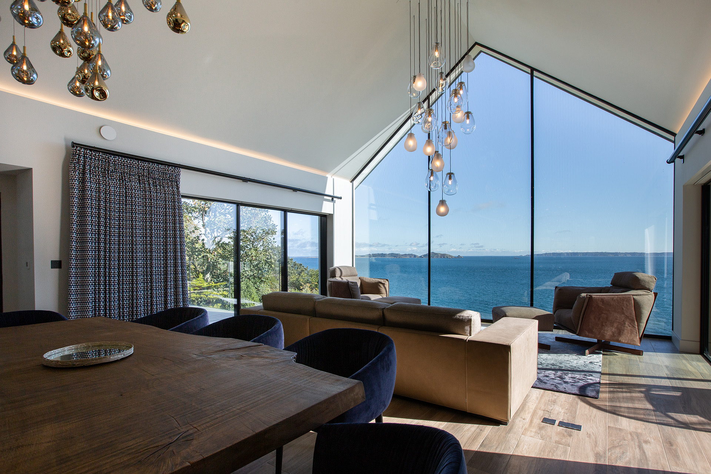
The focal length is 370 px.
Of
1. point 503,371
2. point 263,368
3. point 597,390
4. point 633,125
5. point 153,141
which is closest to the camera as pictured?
point 263,368

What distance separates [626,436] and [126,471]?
108 inches

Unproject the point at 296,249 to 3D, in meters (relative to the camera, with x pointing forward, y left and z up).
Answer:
(6.56, 1.06, -0.23)

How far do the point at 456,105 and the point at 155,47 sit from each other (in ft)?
9.53

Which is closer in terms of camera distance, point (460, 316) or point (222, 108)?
point (460, 316)

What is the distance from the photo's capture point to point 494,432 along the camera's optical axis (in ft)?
7.54

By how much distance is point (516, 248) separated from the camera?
589cm

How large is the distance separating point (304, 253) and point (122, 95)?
3781 mm

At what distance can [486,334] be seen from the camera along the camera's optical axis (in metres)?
2.53

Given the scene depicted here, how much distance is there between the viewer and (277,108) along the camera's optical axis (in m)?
4.98

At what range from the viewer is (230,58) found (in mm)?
4012

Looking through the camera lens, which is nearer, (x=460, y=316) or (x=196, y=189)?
(x=460, y=316)

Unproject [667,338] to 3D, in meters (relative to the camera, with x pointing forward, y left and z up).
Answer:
(4.74, -4.03, -1.31)

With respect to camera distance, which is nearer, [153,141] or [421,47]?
[153,141]

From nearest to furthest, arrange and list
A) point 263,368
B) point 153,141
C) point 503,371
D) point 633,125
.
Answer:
point 263,368
point 503,371
point 153,141
point 633,125

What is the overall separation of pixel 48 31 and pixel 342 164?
460 centimetres

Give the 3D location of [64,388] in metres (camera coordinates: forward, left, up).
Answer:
(1.06, 0.84, -0.44)

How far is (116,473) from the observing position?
636 millimetres

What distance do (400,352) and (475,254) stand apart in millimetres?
4175

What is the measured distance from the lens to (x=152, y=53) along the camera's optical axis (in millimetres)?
3541

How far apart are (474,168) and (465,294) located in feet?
7.49

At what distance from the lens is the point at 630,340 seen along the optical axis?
3.87 m

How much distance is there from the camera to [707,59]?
10.0 feet
